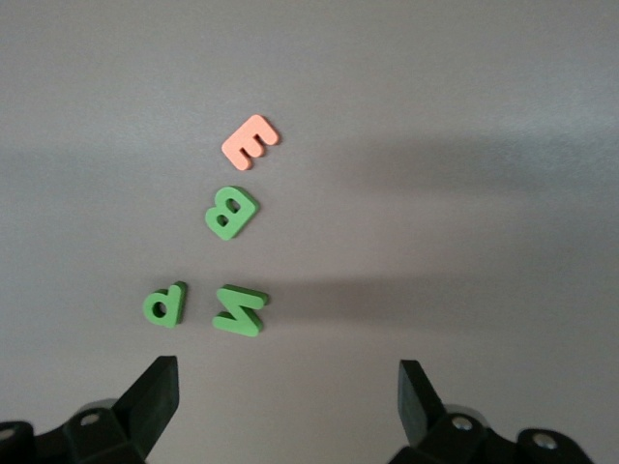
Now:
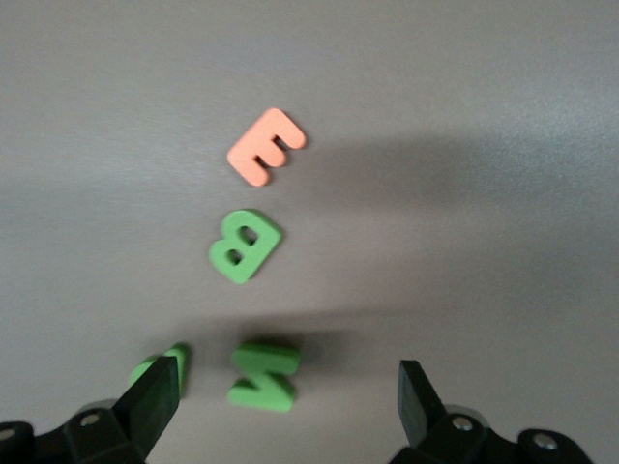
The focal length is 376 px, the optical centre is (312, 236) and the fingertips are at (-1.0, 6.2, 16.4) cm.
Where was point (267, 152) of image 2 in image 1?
[250, 146]
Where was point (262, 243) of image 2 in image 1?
[243, 212]
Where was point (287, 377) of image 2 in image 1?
[256, 311]
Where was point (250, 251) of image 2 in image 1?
[233, 217]
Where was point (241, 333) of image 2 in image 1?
[226, 277]
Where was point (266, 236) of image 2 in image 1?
[246, 207]
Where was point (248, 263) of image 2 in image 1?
[231, 226]
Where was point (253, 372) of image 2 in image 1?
[231, 306]
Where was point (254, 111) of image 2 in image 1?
[243, 115]
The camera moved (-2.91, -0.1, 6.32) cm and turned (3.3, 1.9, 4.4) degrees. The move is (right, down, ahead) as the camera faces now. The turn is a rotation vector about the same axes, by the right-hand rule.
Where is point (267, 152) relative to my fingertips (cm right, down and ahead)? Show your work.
Match in image 1: (250, 146)
Lens distortion: small
Without the rotation = (250, 146) rotated by (-3.3, -1.9, -4.4) degrees = (232, 174)
Shift in x = 232 - 267 = -35 px
Pixels from centre = 232 - 312 = -80 px
Depth = (focal length · move right - pixels from centre · move ahead) / shift = (376 · (-2.91) - (-80) · 6.32) / (-35) = (-1094.16 - (-505.6)) / (-35) = -588.56 / (-35) = 16.8 cm
Right of the camera = (x - centre x) · depth / focal length = (267 - 312) · 16.8 / 376 = -2.0 cm
Down from the camera = (y - centre y) · depth / focal length = (152 - 236) · 16.8 / 376 = -3.8 cm
From the fingertips = (right, down, depth) - fingertips = (-2.0, -3.8, 16.8) - (-1.0, 6.2, 16.4) = (-1.0, -10.0, 0.4) cm
Would the fingertips close on that exact spot? no
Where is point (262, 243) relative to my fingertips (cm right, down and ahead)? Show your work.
Match in image 1: (243, 212)
Lens distortion: small
Without the rotation = (243, 212) rotated by (-3.3, -1.9, -4.4) degrees = (229, 239)
Shift in x = 229 - 262 = -33 px
Pixels from centre = 229 - 312 = -83 px
Depth = (focal length · move right - pixels from centre · move ahead) / shift = (376 · (-2.91) - (-83) · 6.32) / (-33) = (-1094.16 - (-524.56)) / (-33) = -569.6 / (-33) = 17.3 cm
Right of the camera = (x - centre x) · depth / focal length = (262 - 312) · 17.3 / 376 = -2.3 cm
Down from the camera = (y - centre y) · depth / focal length = (243 - 236) · 17.3 / 376 = 0.3 cm
From the fingertips = (right, down, depth) - fingertips = (-2.3, 0.3, 17.3) - (-1.0, 6.2, 16.4) = (-1.3, -5.9, 0.9) cm
Would the fingertips close on that exact spot? no
